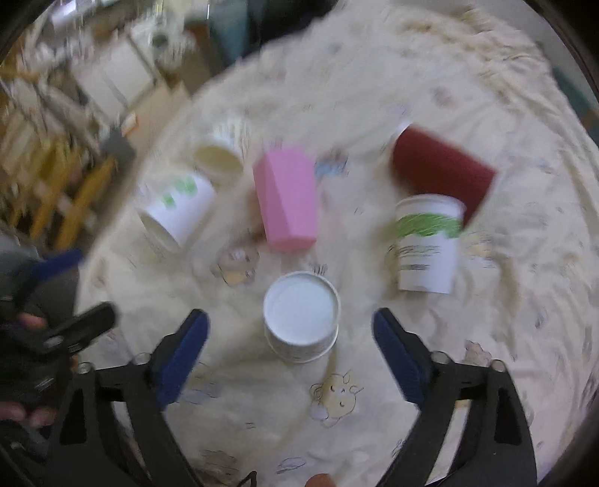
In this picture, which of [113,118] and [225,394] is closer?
[225,394]

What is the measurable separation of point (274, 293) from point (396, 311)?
5.06 inches

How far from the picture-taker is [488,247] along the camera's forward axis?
205 mm

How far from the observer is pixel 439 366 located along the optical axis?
0.201ft

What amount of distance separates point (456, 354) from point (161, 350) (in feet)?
0.829

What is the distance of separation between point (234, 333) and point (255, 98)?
33.9 cm

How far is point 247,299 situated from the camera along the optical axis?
22.9 centimetres

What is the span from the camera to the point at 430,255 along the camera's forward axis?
0.553ft

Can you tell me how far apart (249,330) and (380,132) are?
1.003 ft

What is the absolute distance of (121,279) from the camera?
0.749 feet

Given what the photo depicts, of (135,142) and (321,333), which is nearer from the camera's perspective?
(321,333)

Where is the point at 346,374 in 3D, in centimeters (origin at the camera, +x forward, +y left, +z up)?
(18.2, -5.1, -11.3)

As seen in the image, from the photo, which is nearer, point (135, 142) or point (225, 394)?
point (225, 394)

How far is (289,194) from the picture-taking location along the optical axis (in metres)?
0.212

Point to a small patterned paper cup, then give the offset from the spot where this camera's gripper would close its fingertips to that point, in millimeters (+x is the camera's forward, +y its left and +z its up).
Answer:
(301, 317), offset (21, -7, -9)

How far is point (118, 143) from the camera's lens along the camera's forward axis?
3.407 feet

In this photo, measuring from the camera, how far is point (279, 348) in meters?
0.169

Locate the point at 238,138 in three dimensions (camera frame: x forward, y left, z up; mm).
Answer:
(257, 63, 136)
